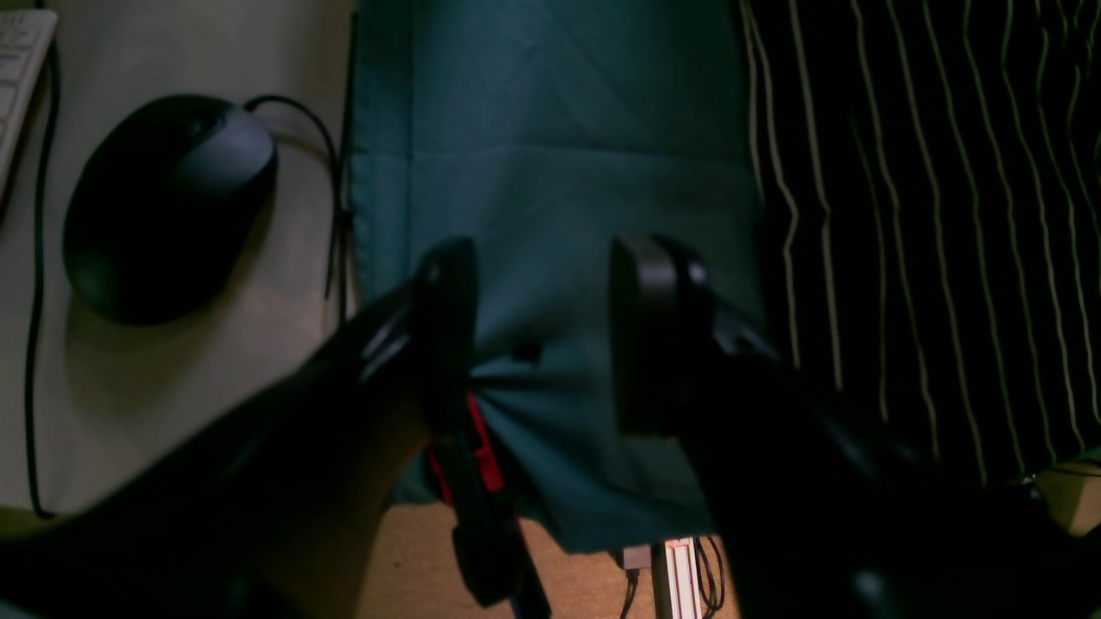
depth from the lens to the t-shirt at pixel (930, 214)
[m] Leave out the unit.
0.269
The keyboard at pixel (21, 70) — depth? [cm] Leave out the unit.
21.7
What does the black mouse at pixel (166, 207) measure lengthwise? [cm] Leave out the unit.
10.9
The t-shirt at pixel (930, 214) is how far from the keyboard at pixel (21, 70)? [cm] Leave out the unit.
48.0
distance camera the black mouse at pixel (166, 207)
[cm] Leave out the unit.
20.0
